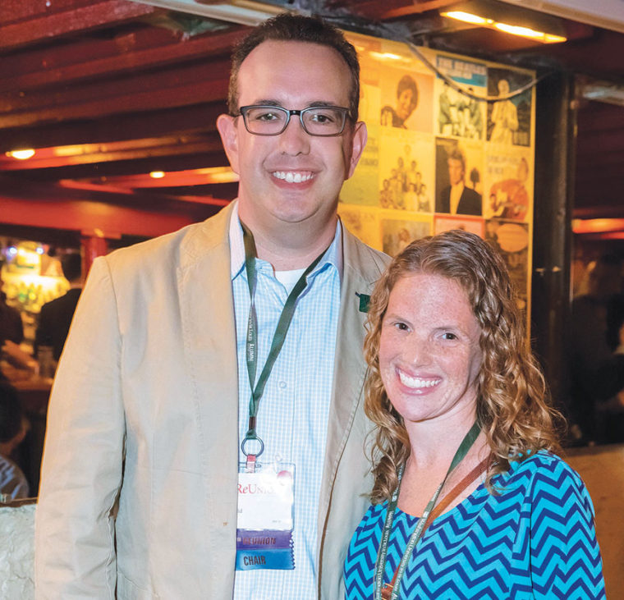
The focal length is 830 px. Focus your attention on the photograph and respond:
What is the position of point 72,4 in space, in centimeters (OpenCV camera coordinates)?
(-80, -98, 276)

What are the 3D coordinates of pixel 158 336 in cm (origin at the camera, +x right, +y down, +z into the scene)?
(-33, 8, 178)

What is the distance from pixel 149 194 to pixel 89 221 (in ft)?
0.83

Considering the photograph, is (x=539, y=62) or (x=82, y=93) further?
(x=539, y=62)

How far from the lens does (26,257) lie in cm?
268

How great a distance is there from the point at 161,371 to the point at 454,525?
0.68m

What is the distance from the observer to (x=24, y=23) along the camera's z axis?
8.85 ft

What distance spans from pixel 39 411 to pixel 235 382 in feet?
4.19

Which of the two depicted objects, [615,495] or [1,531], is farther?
[615,495]

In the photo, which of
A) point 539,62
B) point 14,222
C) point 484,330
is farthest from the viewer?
point 539,62

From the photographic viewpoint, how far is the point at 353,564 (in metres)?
1.78

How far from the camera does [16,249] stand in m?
2.66

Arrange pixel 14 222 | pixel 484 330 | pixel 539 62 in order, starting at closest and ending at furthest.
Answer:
pixel 484 330, pixel 14 222, pixel 539 62

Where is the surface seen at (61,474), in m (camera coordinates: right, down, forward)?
(-0.52, 0.37, 1.74)

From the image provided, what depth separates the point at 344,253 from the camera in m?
2.01

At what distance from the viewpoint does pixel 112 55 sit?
2.88m

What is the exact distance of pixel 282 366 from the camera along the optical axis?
1.84m

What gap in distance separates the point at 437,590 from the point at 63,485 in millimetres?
793

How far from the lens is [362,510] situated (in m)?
1.85

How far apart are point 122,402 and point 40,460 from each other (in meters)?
1.21

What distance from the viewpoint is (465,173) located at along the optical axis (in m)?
3.68

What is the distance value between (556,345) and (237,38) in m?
2.14

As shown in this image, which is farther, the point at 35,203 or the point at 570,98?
the point at 570,98
